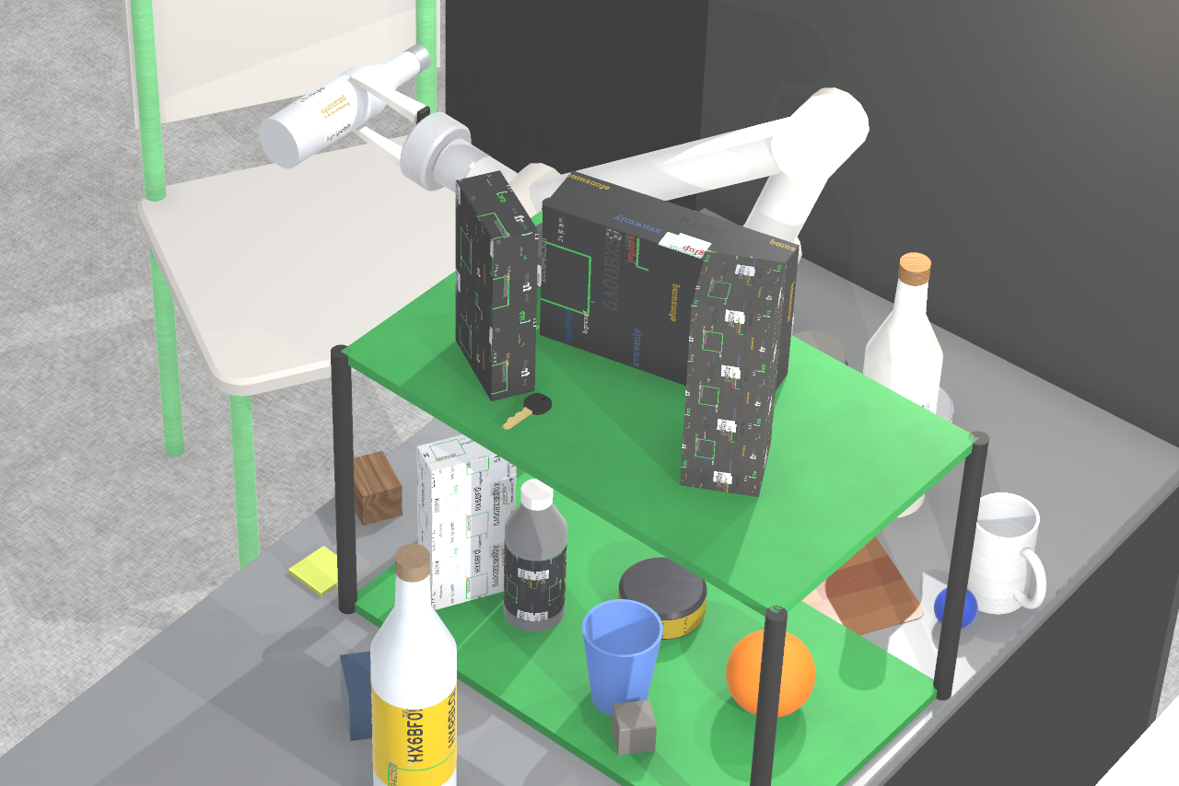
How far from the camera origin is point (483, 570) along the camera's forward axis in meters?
3.137

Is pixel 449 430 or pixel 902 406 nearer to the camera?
pixel 902 406

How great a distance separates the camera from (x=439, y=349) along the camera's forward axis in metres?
2.951

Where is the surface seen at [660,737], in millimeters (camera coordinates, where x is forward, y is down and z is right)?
(3031, 321, 66)

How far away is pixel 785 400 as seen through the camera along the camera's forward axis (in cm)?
291.1

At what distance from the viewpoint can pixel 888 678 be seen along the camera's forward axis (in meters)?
3.096

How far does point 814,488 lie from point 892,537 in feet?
1.469

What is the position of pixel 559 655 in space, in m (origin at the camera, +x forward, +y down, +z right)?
(3.106, 0.251, -0.029)

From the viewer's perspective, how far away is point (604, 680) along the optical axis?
3.013 meters

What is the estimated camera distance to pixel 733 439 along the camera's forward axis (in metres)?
2.777

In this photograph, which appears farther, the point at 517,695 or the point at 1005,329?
the point at 1005,329

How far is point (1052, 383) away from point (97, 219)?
2.022 metres

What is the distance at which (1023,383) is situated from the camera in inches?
135.40

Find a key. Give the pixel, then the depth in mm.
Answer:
[531, 407], 2890 mm

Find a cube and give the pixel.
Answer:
(634, 727)

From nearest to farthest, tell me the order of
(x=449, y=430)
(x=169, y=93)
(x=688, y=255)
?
1. (x=688, y=255)
2. (x=449, y=430)
3. (x=169, y=93)

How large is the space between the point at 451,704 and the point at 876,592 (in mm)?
515

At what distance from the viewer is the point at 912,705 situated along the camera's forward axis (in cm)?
307.1

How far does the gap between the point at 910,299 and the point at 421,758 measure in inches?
25.75
